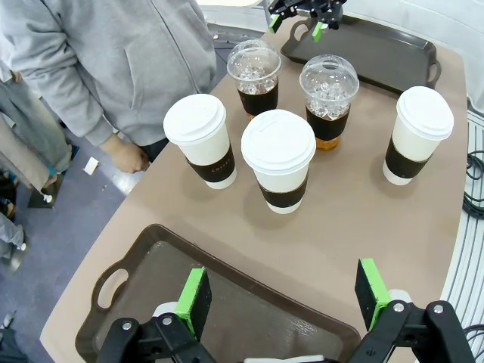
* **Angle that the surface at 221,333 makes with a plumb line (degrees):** 89°
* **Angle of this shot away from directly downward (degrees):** 31°
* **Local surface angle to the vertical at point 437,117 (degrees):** 84°
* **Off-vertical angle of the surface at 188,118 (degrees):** 88°
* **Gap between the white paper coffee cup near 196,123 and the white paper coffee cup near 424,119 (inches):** 9.1 inches
